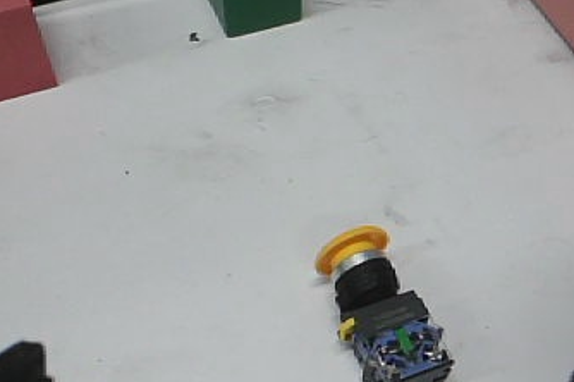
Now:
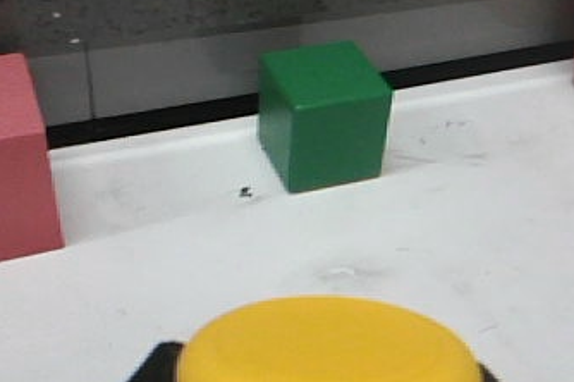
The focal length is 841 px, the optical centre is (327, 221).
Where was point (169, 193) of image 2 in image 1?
[134, 40]
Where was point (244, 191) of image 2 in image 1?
[193, 36]
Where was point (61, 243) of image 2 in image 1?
[54, 83]
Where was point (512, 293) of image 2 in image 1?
[391, 111]
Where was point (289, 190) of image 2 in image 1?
[227, 34]
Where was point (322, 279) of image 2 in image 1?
[249, 105]
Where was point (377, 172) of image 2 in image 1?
[298, 17]
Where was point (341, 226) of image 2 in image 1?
[266, 62]
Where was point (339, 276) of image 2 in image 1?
[262, 102]
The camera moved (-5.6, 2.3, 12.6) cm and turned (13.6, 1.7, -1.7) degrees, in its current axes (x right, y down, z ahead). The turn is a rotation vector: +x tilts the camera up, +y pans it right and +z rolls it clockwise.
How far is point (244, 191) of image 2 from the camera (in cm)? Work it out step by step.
In image 1: (193, 36)
Lens distortion: small
Without the rotation = (193, 36) rotated by (-13.6, -1.7, 1.7) degrees = (173, 234)
Disparity in x = 173 - 244 = -71 px
Pixels from centre = 173 - 327 = -154 px
Depth = (focal length * move right - pixels from centre * move ahead) / disparity = (841 * (-5.6) - (-154) * 12.6) / (-71) = (-4709.6 - (-1940.4)) / (-71) = -2769.2 / (-71) = 39.0 cm
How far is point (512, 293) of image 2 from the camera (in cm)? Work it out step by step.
In image 1: (391, 111)
Lens distortion: small
Without the rotation = (391, 111) rotated by (-13.6, -1.7, 1.7) degrees = (366, 313)
Disparity in x = 366 - 512 = -146 px
Pixels from centre = 366 - 327 = 39 px
Depth = (focal length * move right - pixels from centre * move ahead) / disparity = (841 * (-5.6) - 39 * 12.6) / (-146) = (-4709.6 - 491.4) / (-146) = -5201 / (-146) = 35.6 cm
